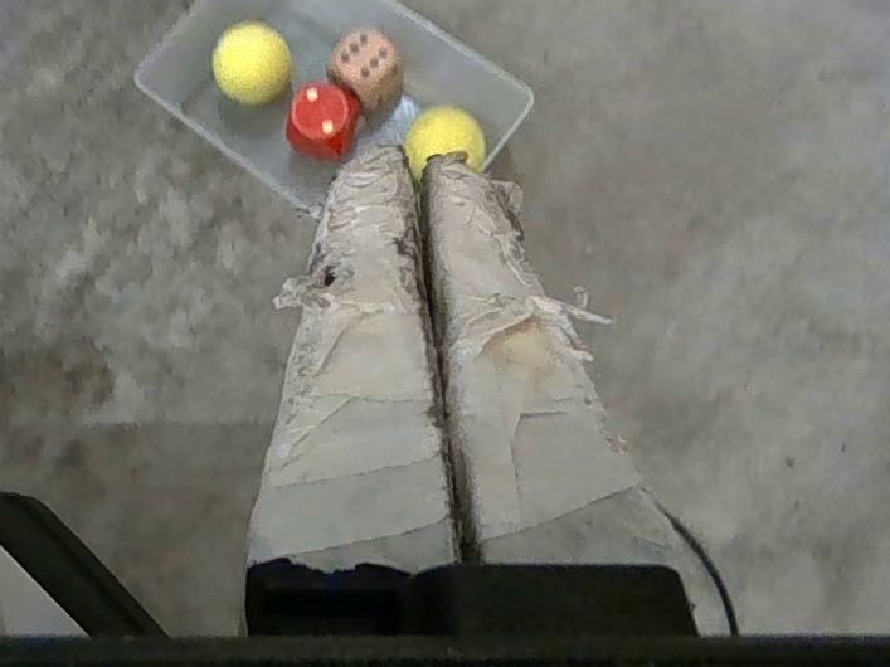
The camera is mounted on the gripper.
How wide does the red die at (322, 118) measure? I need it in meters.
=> 0.054 m
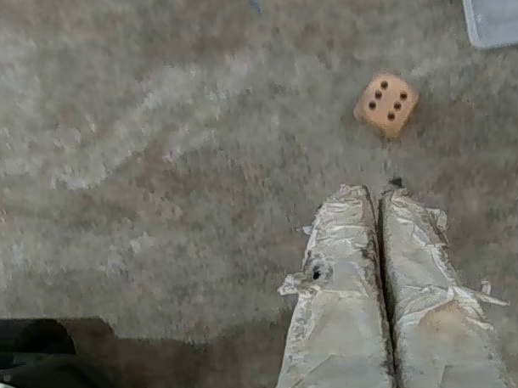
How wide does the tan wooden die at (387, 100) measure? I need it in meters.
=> 0.048 m
